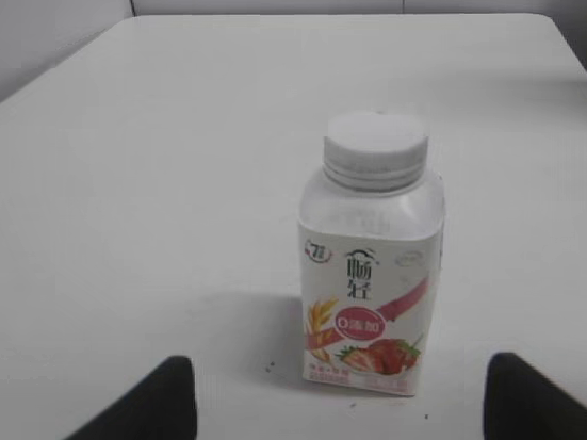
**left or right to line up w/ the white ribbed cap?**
right

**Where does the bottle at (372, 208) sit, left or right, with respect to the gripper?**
right

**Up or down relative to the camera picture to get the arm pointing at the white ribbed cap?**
up

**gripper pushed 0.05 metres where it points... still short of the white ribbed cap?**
yes

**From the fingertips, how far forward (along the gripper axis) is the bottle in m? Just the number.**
0.079

